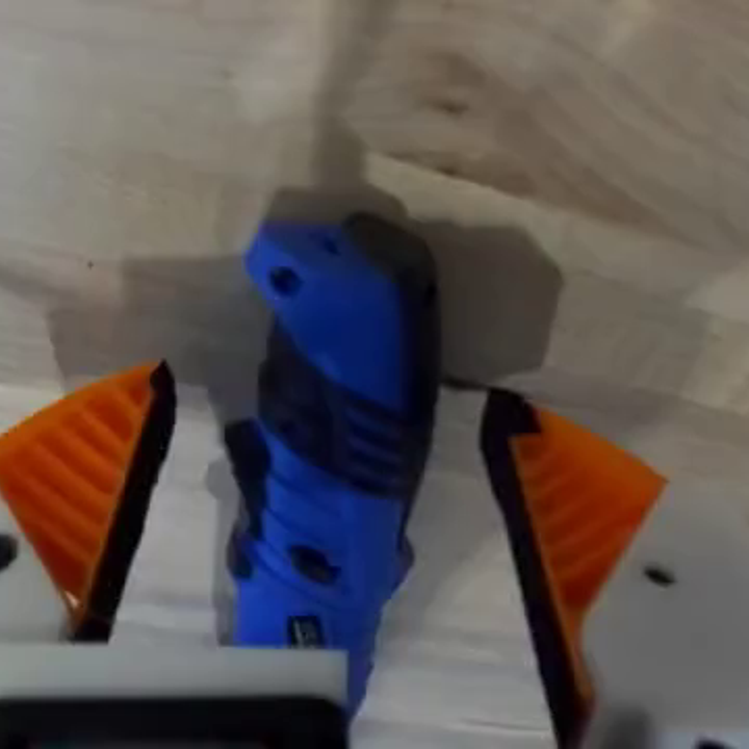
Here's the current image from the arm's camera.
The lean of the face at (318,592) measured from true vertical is 63 deg.
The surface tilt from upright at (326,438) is 71 deg.
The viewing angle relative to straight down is 37 deg.
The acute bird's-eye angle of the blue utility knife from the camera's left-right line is 84 deg.
